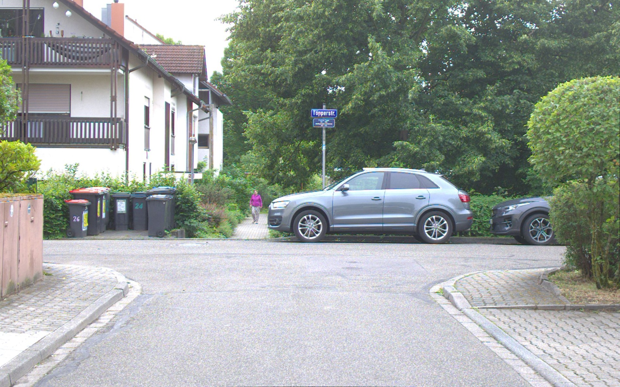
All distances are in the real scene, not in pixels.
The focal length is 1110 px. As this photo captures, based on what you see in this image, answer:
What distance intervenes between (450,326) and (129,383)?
160 inches

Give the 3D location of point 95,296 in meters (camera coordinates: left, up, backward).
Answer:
(2.43, -1.22, -12.65)

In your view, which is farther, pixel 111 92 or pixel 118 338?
pixel 111 92

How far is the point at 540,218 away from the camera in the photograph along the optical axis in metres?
22.6

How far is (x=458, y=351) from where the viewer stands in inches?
372

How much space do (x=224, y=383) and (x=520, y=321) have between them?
4604 millimetres

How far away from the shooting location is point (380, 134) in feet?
87.9

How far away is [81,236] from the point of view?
989 inches

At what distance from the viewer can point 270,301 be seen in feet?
41.7

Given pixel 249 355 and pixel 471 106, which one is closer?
pixel 249 355

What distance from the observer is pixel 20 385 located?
26.3 feet

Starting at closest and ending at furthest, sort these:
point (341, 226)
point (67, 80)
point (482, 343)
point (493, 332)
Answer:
1. point (482, 343)
2. point (493, 332)
3. point (341, 226)
4. point (67, 80)

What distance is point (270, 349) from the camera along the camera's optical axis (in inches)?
364

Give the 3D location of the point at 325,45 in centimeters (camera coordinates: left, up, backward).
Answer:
(-43, 348, -2686)

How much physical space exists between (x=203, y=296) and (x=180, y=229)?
13372mm

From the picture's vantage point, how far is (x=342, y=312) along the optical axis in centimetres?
1182

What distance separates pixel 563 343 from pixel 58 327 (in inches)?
185

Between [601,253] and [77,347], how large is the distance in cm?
611

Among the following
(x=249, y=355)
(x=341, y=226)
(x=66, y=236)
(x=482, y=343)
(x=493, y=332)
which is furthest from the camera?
(x=66, y=236)

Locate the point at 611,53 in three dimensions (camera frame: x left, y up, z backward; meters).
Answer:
(-7.41, 3.30, -27.06)

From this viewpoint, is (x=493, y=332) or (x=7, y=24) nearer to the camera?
(x=493, y=332)

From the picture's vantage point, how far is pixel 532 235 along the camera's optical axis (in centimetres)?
2273

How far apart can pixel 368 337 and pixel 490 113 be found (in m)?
16.9
